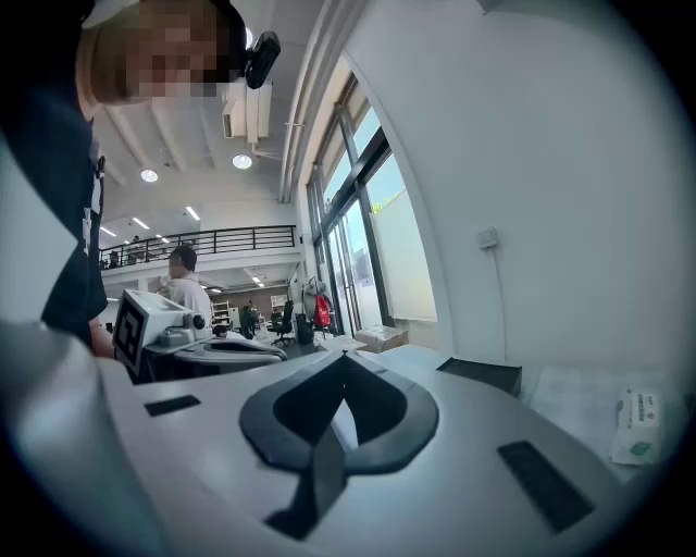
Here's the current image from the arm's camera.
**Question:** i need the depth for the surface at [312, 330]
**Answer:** about 10.8 ft

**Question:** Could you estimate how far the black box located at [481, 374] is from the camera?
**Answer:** about 1.2 ft

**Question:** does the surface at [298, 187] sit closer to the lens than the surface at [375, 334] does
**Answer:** nope

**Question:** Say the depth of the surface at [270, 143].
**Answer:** about 11.3 ft

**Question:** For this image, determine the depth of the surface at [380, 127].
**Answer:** about 4.6 ft

